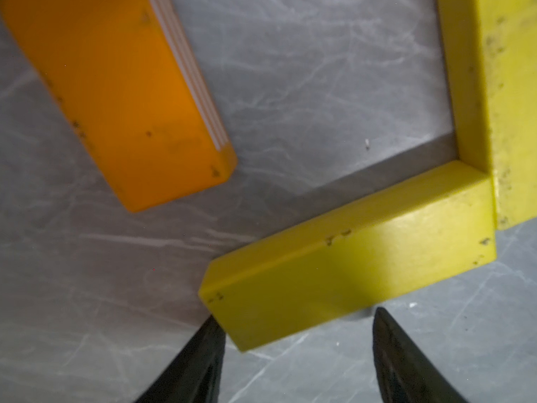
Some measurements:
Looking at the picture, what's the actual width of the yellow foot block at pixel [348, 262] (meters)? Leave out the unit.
0.032
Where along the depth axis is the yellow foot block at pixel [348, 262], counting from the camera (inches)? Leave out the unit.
2.8
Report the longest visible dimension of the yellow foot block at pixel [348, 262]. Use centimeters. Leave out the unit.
9.0
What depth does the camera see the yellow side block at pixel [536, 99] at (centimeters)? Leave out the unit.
5.7
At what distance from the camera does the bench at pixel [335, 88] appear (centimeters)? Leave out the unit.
6.7
